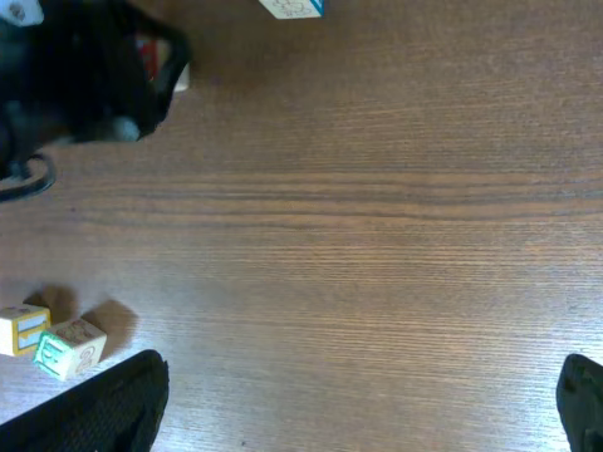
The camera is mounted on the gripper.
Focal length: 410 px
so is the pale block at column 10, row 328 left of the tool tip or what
Yes

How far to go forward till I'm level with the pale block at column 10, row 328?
16.7 centimeters

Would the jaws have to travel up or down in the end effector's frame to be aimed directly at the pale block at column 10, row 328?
Down

